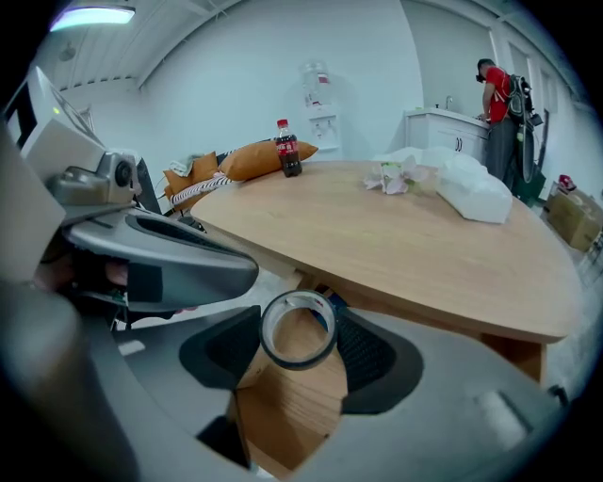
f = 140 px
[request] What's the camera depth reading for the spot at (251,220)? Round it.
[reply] 9 inches.
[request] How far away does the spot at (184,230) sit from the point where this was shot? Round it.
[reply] 4 inches.
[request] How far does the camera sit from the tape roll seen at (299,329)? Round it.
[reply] 7 inches.
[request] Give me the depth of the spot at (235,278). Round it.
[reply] 3 inches.
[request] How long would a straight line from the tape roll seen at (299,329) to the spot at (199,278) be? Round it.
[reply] 6 inches.
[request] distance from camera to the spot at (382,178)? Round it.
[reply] 8 inches.
